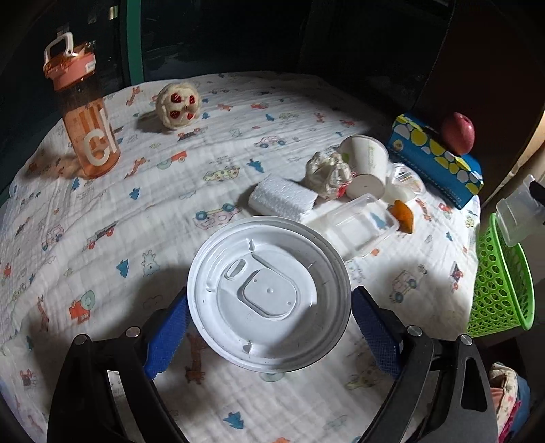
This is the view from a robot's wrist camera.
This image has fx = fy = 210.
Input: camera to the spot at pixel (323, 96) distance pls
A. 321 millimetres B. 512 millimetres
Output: B
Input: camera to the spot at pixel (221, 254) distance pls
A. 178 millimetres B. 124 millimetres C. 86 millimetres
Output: B
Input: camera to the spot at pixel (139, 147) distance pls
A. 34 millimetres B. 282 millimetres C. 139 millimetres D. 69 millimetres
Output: B
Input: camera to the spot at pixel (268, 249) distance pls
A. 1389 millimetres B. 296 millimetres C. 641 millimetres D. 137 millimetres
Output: D
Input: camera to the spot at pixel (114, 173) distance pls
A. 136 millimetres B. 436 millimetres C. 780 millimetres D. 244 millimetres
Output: D
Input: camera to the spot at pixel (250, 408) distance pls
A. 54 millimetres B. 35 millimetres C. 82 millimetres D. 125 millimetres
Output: D
